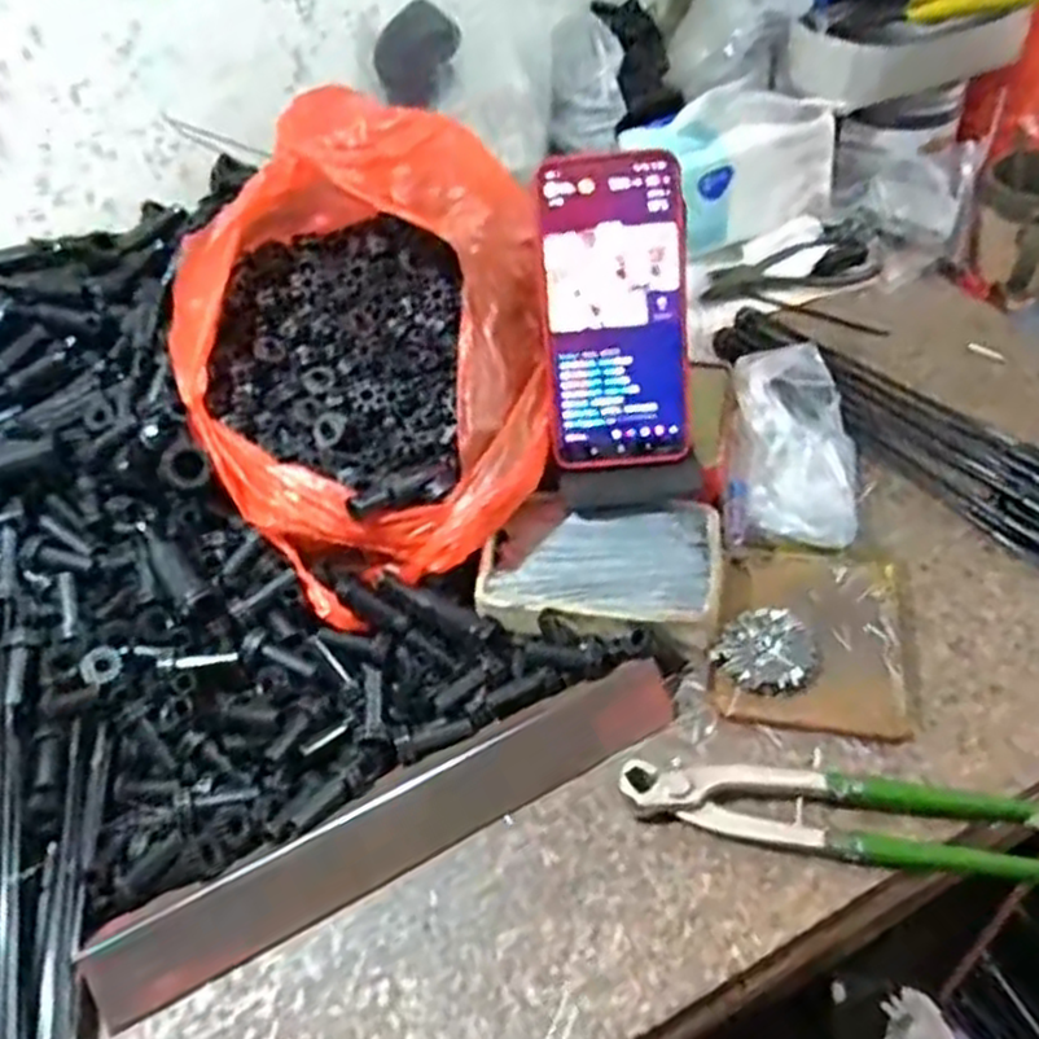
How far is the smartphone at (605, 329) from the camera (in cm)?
50.1
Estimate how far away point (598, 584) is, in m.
0.494
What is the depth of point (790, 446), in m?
0.521
